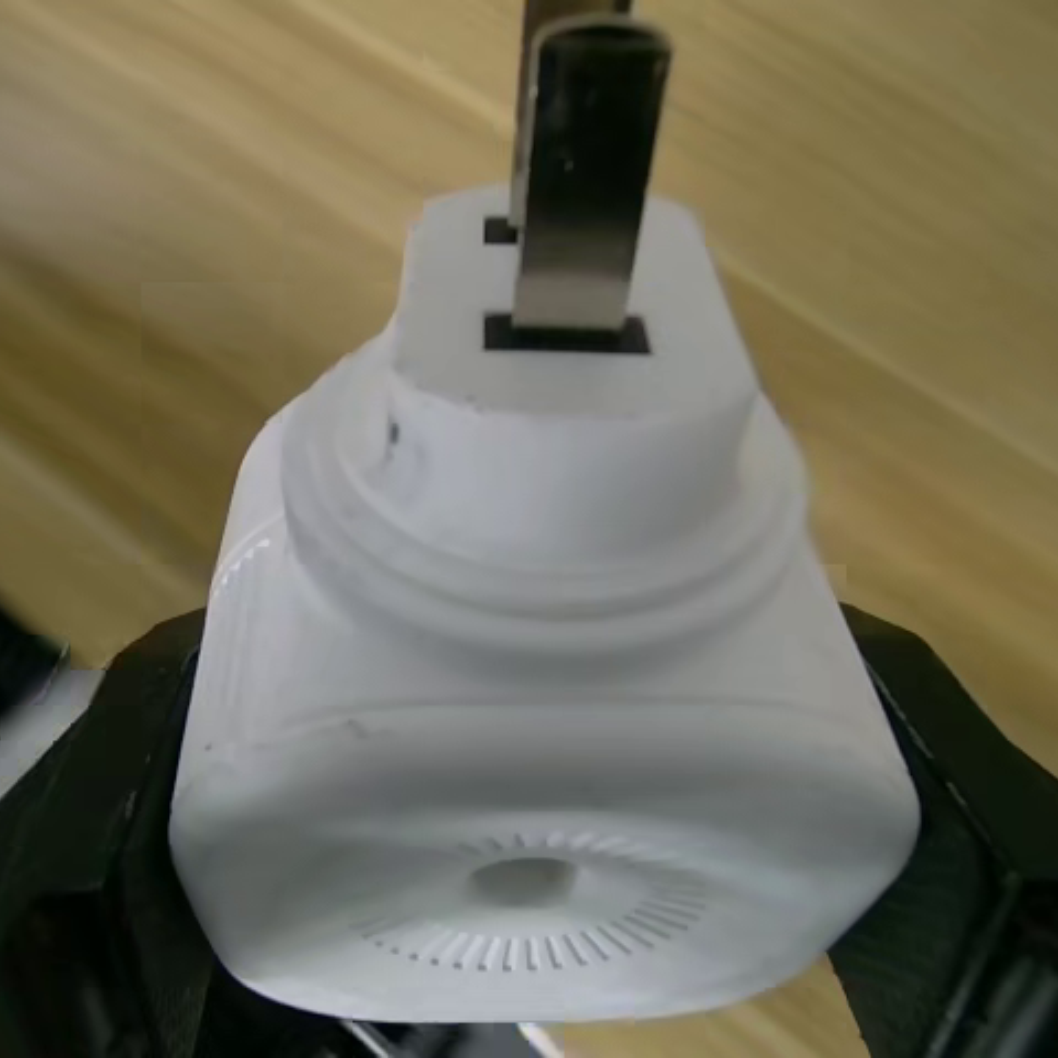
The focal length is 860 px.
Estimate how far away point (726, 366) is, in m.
0.059
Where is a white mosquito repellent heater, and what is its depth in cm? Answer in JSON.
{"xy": [543, 754], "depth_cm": 5.7}
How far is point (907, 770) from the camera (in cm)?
6.4
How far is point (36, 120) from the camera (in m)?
0.208
